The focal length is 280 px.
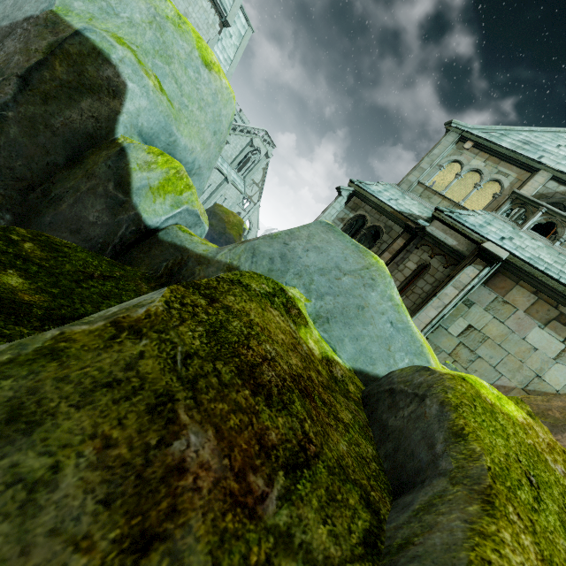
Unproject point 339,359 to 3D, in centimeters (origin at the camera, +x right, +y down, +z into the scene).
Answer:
(42, 58, 214)

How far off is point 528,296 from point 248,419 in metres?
11.2

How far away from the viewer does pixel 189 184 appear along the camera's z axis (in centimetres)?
300

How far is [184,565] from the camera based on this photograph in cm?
43

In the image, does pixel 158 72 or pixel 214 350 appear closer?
pixel 214 350

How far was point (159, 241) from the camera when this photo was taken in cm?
280

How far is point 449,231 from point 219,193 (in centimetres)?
3303

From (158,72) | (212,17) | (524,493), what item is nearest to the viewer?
(524,493)

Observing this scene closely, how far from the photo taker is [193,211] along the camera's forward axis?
3.08 metres

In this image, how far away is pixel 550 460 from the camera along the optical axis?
3.74ft

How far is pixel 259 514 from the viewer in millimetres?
537

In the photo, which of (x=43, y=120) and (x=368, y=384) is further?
(x=43, y=120)

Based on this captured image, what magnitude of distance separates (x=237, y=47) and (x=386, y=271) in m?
36.6

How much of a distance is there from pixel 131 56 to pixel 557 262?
12.1 metres

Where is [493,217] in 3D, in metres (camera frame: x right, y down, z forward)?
(7.69, -2.37, 10.32)

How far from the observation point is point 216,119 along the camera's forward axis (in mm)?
3844

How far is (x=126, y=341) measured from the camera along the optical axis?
2.31 feet

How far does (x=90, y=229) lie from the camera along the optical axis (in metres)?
2.55

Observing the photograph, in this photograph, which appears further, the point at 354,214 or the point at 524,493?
the point at 354,214

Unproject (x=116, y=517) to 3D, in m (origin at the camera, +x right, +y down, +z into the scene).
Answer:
(-0.27, 0.38, 0.46)

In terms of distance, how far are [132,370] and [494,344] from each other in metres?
10.8

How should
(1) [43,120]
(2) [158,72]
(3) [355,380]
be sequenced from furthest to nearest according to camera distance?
(2) [158,72] → (1) [43,120] → (3) [355,380]

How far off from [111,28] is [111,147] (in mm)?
1035
